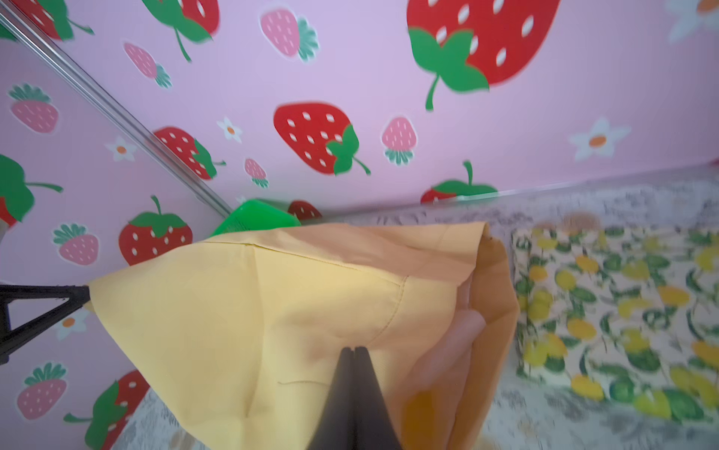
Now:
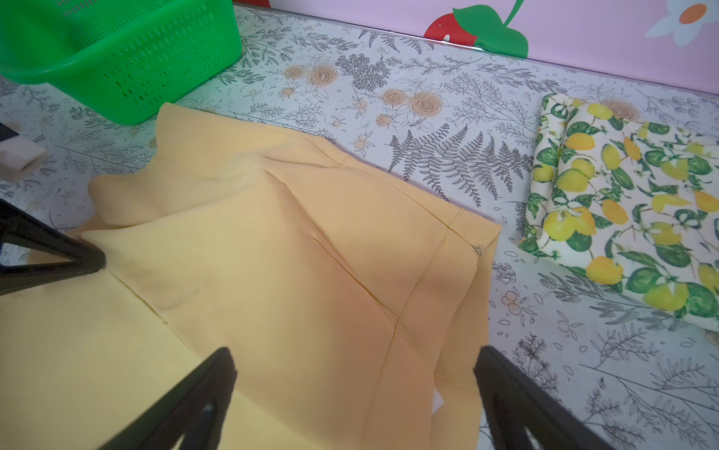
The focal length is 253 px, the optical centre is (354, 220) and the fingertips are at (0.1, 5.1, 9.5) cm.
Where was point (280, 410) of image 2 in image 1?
out of view
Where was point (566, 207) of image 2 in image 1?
[535, 336]
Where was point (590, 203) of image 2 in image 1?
[555, 327]
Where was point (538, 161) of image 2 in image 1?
[516, 291]
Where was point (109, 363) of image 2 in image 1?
out of view
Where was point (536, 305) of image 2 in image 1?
[549, 428]
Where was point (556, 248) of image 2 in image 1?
[539, 373]
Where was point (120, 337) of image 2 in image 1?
out of view
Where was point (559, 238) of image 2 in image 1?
[537, 364]
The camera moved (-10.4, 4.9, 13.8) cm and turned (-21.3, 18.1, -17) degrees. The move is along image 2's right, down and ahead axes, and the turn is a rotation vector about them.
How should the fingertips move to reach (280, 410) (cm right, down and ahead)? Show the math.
Match in image 1: out of view, so can't triangulate
Estimated depth ≈ 18.0 cm
Right of the camera ≈ -5.3 cm
Down from the camera ≈ 12.6 cm
From the fingertips = (right, down, depth) - fingertips = (-5.3, 12.6, 18.0) - (0.1, 5.1, 9.5) = (-5.4, 7.5, 8.5) cm
Between the fingers? no
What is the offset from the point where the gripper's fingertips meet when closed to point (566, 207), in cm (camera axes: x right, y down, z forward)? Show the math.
Match in image 1: (535, 336)
Lens distortion: small
Corrected for the turn = (535, 336) rotated by (21.3, -18.1, 17) degrees = (403, 254)
Parallax in x = 403 - 566 = -163 px
Pixels from centre = 403 - 354 = 49 px
Depth = (focal length × move right - pixels from centre × move ahead) / parallax = (253 × (-10.4) - 49 × 13.8) / (-163) = (-2631.2 - 676.2) / (-163) = -3307.4 / (-163) = 20.3 cm
Right of the camera = (x - centre x) × depth / focal length = (566 - 354) × 20.3 / 253 = 17.0 cm
Down from the camera = (y - centre y) × depth / focal length = (207 - 220) × 20.3 / 253 = -1.0 cm
From the fingertips = (right, down, depth) - fingertips = (17.0, -1.0, 20.3) - (0.1, 5.1, 9.5) = (16.9, -6.1, 10.8) cm
Between the fingers? no
